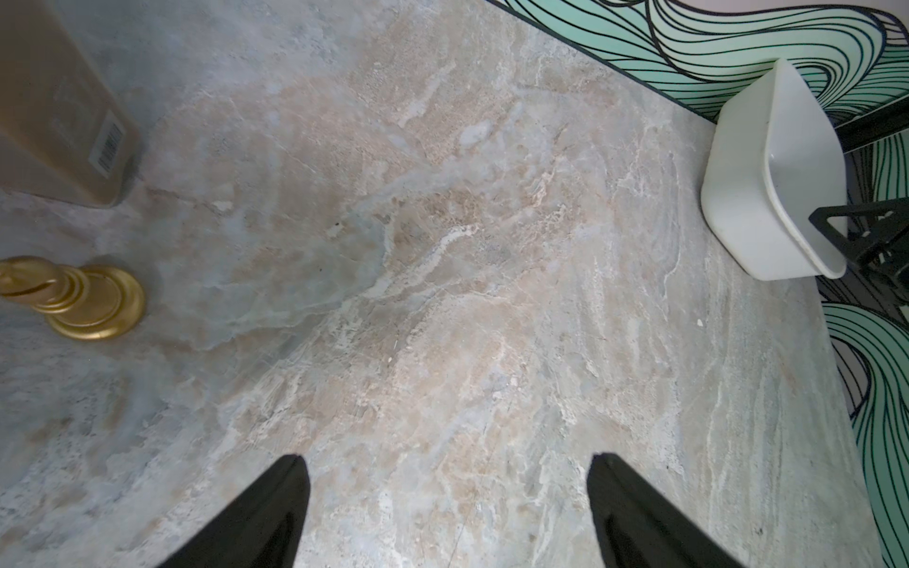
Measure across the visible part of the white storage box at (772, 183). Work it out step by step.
Real span ≈ 23.5 cm
Endpoints: (769, 70), (776, 280)
Span in pixels = √((776 − 769)² + (280 − 70)²) = 210 px
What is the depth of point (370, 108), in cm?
21.0
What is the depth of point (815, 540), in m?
0.338
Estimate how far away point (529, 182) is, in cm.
25.9
